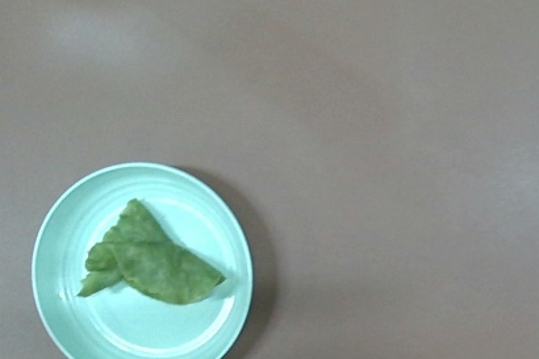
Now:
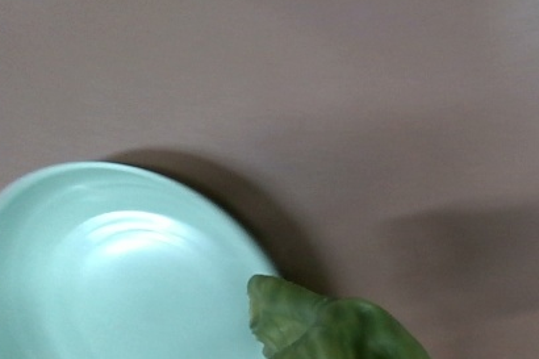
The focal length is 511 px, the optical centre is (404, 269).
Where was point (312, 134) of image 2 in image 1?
[282, 170]
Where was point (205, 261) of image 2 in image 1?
[200, 231]
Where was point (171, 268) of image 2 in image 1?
[176, 233]
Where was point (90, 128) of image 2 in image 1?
[149, 143]
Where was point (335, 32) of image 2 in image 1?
[306, 120]
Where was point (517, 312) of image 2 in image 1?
[381, 290]
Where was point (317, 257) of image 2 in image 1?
[269, 240]
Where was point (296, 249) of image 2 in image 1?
[257, 234]
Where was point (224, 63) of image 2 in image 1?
[241, 124]
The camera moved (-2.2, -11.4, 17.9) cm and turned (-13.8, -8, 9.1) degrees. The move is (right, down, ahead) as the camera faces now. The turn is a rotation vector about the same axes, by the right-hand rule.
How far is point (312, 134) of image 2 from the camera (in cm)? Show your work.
Match in image 1: (282, 170)
Lens distortion: small
Without the rotation = (282, 170) rotated by (13.8, 8, -9.1) degrees = (324, 55)
Shift in y = 55 - 134 = -79 px
Pixels from centre = 55 - 269 = -214 px
Depth = (focal length * move down - pixels from centre * move ahead) / shift = (511 * (-11.4) - (-214) * 17.9) / (-79) = (-5825.4 - (-3830.6)) / (-79) = -1994.8 / (-79) = 25.3 cm
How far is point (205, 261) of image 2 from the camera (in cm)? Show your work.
Match in image 1: (200, 231)
Lens distortion: small
Without the rotation = (200, 231) rotated by (13.8, 8, -9.1) degrees = (259, 135)
Shift in y = 135 - 261 = -126 px
Pixels from centre = 135 - 269 = -134 px
Depth = (focal length * move down - pixels from centre * move ahead) / shift = (511 * (-11.4) - (-134) * 17.9) / (-126) = (-5825.4 - (-2398.6)) / (-126) = -3426.8 / (-126) = 27.2 cm
